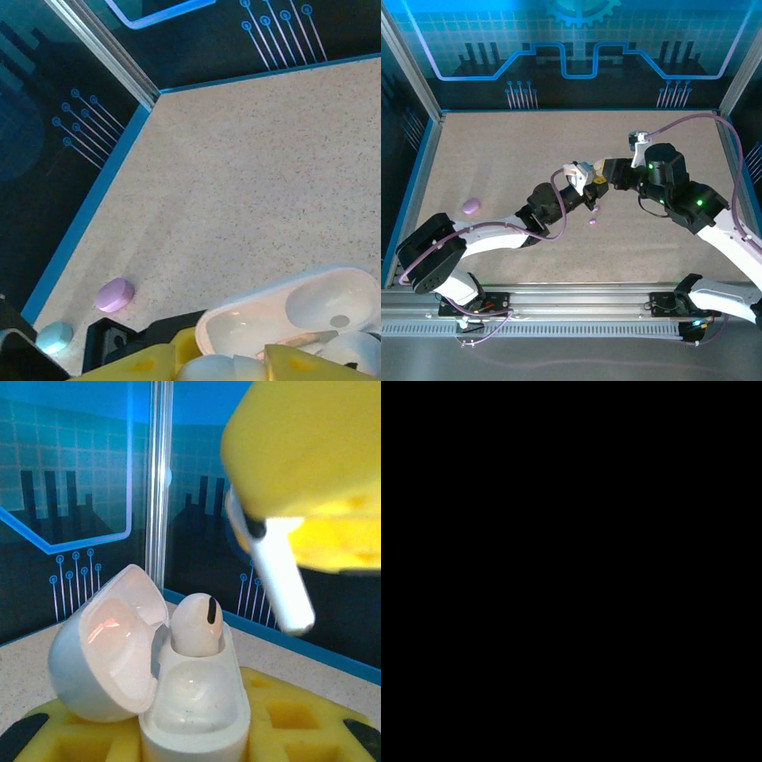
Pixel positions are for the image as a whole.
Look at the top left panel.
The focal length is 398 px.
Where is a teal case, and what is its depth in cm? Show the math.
Location: (54, 338)
Edges: (47, 325), (63, 350)
Size in the image = √((63 − 47)² + (350 − 325)²) = 30 px
Real size ≈ 4.7 cm
Distance = focal length × real size ÷ size in the image = 398 × 4.7 ÷ 30 = 62.4 cm
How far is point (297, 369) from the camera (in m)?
0.078
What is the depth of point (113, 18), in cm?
77.3
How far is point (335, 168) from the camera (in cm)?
51.8
